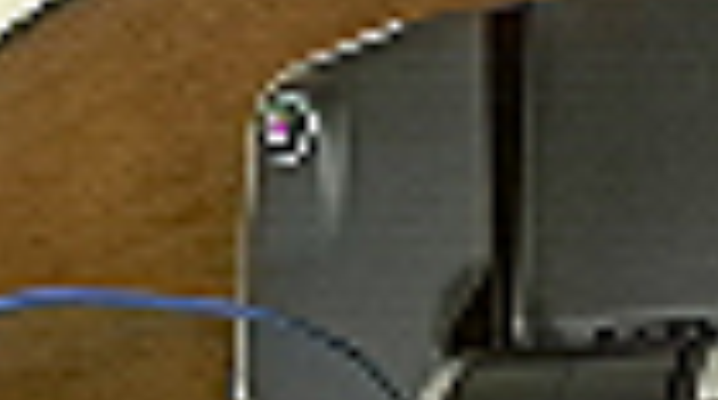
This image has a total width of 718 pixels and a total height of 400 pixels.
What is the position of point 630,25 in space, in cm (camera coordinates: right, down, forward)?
(17.4, -11.2, 57.8)

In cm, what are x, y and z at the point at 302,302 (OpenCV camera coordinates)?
(-3.8, 7.3, 67.5)

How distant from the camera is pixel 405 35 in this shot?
64.9 centimetres

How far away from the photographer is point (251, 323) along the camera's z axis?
0.692 m

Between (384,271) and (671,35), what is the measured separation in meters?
0.241

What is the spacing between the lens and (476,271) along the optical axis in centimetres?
57.1

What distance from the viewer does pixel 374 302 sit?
62.6 cm

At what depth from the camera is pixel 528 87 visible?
24.20 inches

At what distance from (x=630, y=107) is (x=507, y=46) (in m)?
0.099

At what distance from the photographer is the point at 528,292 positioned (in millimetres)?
571

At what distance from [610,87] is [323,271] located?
23.9 cm

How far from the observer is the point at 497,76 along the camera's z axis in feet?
1.981

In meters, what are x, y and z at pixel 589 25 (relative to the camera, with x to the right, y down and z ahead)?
(0.153, -0.116, 0.600)

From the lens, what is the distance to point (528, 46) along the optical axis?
622mm

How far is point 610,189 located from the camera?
55.6 cm
